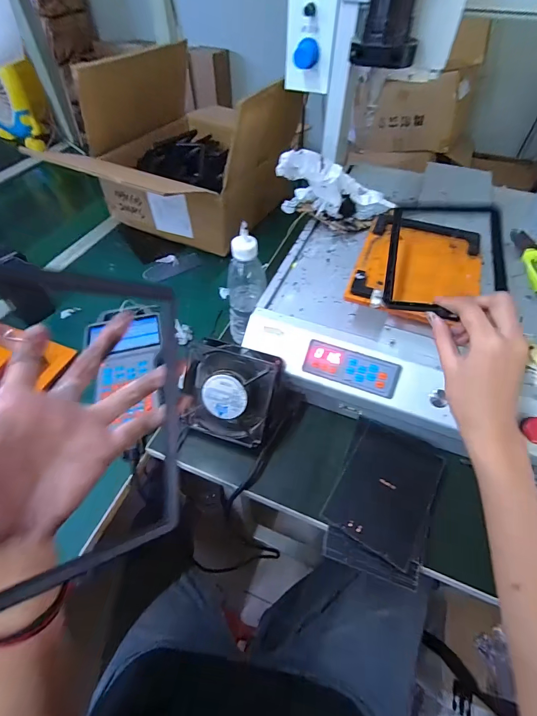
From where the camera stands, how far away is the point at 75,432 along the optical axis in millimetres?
213

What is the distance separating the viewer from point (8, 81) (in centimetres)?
94.2

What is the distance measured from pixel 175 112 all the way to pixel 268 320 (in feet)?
2.390

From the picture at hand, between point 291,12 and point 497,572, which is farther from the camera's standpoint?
point 291,12

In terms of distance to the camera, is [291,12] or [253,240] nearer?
[253,240]

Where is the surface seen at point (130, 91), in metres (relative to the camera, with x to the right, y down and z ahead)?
(-0.298, -0.573, 0.731)

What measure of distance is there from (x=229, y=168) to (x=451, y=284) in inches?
16.32

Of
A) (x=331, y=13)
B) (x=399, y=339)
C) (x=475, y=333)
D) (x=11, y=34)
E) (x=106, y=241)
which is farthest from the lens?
(x=106, y=241)

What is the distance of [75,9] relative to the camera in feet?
5.937

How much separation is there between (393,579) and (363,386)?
0.697ft

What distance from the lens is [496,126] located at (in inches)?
64.26

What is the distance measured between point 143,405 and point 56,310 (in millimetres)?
309

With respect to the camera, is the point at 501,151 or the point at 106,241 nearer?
the point at 106,241

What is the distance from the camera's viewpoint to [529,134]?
1643 millimetres

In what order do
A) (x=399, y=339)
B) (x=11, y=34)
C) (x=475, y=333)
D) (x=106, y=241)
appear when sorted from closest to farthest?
(x=475, y=333) < (x=399, y=339) < (x=11, y=34) < (x=106, y=241)

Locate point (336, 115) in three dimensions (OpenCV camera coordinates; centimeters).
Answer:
(12.0, -42.7, 59.7)

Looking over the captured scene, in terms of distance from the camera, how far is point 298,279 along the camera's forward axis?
0.508m

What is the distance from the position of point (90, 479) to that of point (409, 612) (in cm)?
50.6

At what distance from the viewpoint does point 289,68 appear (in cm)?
56.9

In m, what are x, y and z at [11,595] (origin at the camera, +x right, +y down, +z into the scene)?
(-0.126, 0.116, 0.166)

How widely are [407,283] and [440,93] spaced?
1409mm

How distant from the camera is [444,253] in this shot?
18.39 inches

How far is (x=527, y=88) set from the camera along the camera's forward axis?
59.50 inches
